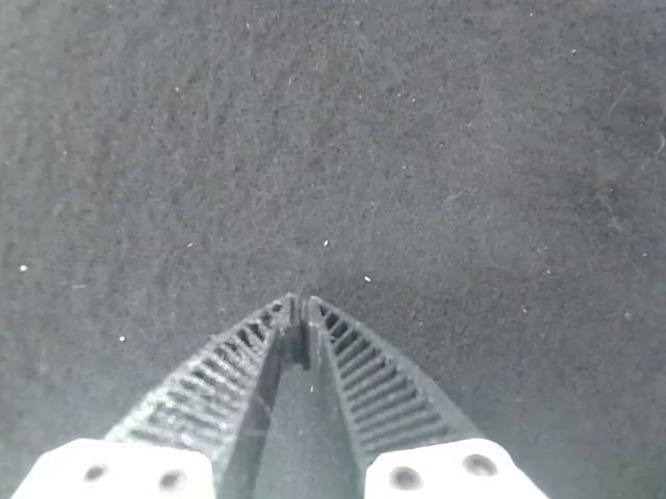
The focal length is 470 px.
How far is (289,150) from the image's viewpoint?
14.2 cm

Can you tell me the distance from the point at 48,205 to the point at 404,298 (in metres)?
0.108

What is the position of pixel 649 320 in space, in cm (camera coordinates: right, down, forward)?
(9.3, 2.2, 13.7)

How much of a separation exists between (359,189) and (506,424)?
0.077 m

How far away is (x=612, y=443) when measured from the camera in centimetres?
13.0

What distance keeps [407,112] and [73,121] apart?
0.330 ft

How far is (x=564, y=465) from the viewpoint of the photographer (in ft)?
0.424

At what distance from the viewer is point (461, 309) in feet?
0.427

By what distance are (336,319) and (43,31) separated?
0.127 metres

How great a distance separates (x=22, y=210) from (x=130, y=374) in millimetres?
58

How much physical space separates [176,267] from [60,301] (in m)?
0.035

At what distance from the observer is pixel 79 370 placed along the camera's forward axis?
0.136 metres

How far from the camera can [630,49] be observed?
14.4cm

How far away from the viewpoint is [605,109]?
0.143m

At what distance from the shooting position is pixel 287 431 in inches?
4.92

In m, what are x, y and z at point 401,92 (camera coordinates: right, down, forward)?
(0.022, -0.046, 0.143)

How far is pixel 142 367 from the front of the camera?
13.6 cm

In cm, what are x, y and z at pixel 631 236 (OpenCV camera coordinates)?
(9.0, -0.2, 14.1)
